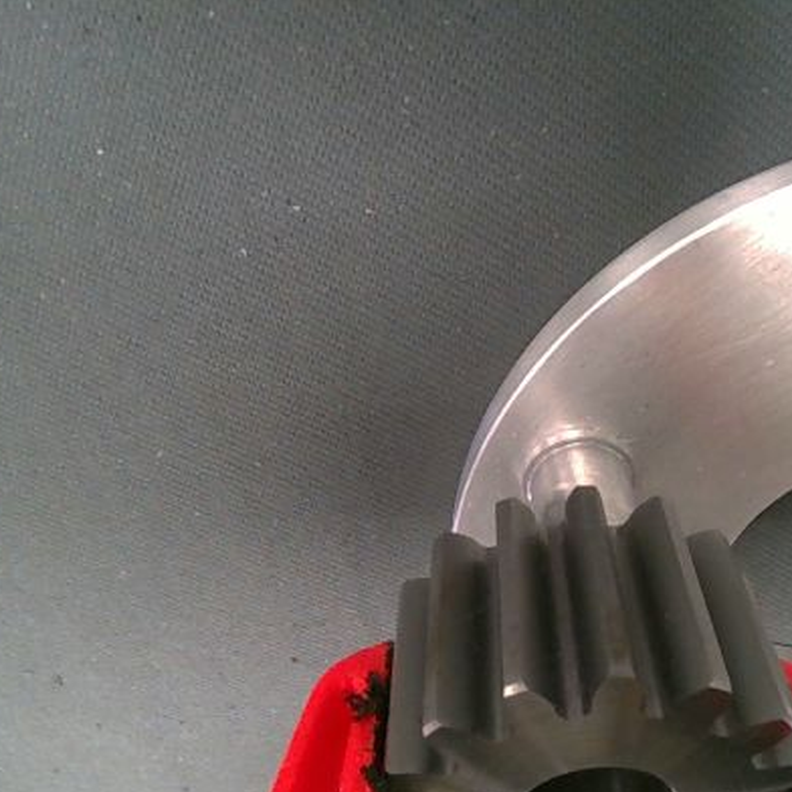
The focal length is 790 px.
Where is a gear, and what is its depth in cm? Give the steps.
Position in the image: (597, 728)
Edge pixels: (388, 733), (776, 662)
Size in the image = √((776 − 388)² + (733 − 662)²) = 394 px
True size ≈ 3.7 cm
Distance from the camera = focal length × true size / size in the image = 790 × 3.7 / 394 = 7.4 cm
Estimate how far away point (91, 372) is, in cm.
10.9
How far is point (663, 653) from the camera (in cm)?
7.1
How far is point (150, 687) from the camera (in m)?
0.149
